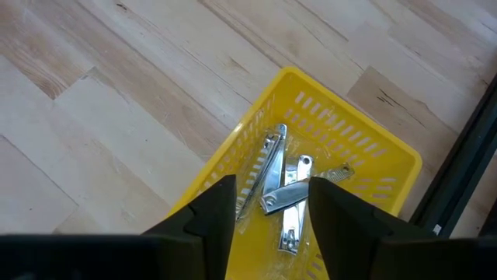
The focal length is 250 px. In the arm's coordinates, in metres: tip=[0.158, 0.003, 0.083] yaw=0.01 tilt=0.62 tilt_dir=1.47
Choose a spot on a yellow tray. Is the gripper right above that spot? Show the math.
Yellow tray: pixel (365, 133)
Spot straight below the gripper: (253, 194)
Offset right in the image ≈ 0.073 m
Offset up in the image ≈ 0.039 m
Image right, in the arm's axes = (cos(yaw), sin(yaw)) = (cos(0.01), sin(0.01)) = (1.000, 0.010)
Image up, in the arm's axes = (-sin(yaw), cos(yaw)) = (-0.010, 1.000)
Move = offset right * image right + offset up * image up = 0.073 * (1.000, 0.010) + 0.039 * (-0.010, 1.000) = (0.073, 0.040) m
Goal = tip + move = (0.158, 0.003) + (0.073, 0.040) = (0.231, 0.043) m
Distance to move = sqrt(0.073^2 + 0.040^2) = 0.083 m
Lined up (within 0.02 m)? 0.083 >= 0.02, so no
